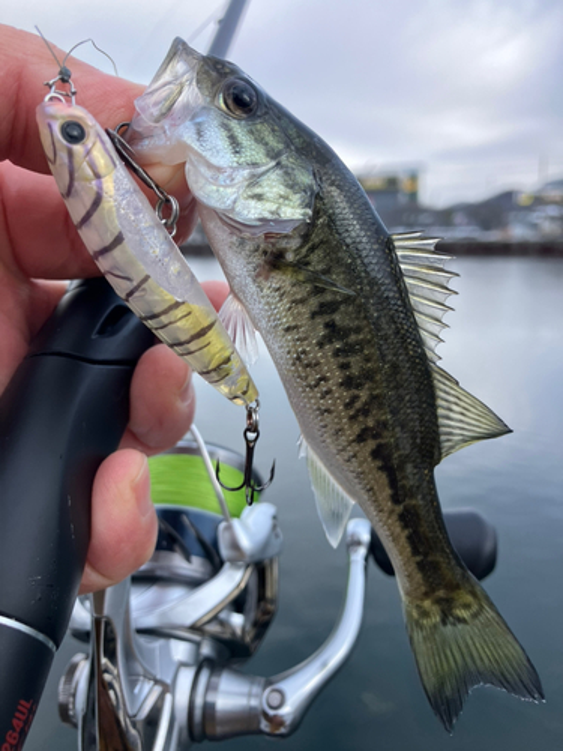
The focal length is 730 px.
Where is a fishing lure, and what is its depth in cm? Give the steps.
Location: (134, 242)
Edges: (47, 83), (248, 407)
Size in the image = √((248 - 47)² + (407 - 83)²) = 381 px
Physical size ≈ 6.5 cm
Distance from the camera = focal length · physical size / size in the image = 730 · 6.5 / 381 = 12.5 cm
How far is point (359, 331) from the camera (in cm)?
16.0
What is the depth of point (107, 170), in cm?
12.2
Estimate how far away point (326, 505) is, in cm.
17.5
